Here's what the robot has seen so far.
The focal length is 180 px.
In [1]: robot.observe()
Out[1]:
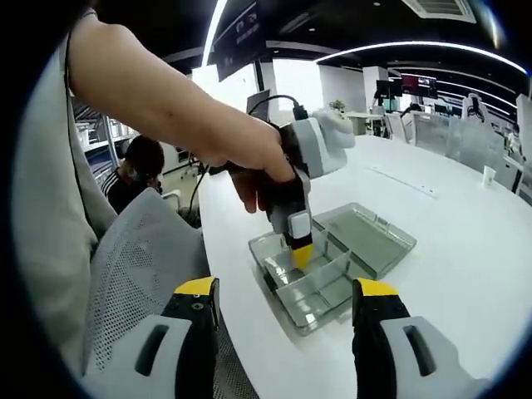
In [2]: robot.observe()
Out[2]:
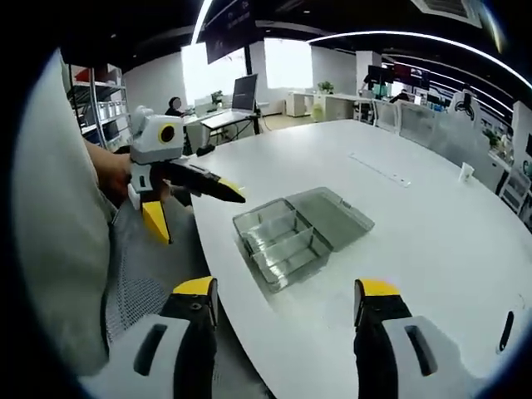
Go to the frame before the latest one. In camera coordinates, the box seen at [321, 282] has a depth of 22 cm.
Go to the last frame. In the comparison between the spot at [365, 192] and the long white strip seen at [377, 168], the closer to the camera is the spot at [365, 192].
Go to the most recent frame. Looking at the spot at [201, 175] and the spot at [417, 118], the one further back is the spot at [417, 118].
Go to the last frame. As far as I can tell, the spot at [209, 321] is 7 cm from the camera.
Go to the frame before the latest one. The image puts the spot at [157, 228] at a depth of 26 cm.
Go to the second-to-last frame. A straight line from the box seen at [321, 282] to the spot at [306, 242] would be 7 cm long.
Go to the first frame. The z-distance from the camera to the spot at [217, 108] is 13 cm.
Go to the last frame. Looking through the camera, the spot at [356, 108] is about 357 cm away.
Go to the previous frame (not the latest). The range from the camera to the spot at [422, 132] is 113 cm.
